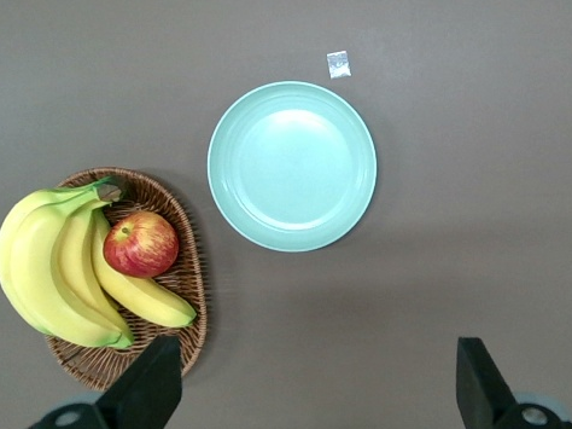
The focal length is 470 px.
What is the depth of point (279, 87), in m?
0.543
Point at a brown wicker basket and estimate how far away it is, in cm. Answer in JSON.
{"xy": [98, 366], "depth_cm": 58.6}
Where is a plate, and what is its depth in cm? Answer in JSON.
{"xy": [291, 157], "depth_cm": 55.9}
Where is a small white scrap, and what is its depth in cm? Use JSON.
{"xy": [337, 61], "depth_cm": 55.5}
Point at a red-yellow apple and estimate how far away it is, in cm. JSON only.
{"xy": [141, 248], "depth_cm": 51.3}
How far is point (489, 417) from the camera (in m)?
0.115
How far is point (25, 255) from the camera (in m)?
0.470
